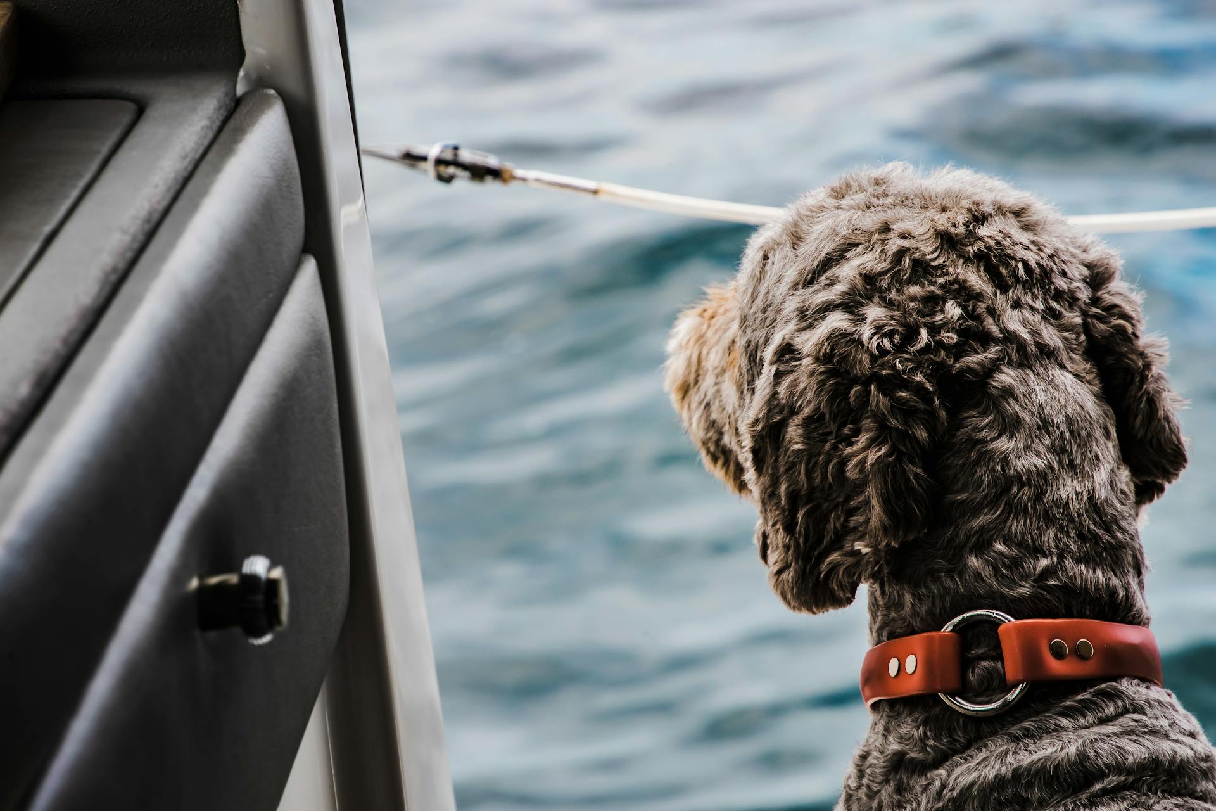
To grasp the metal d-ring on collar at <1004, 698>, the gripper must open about 0.04m.
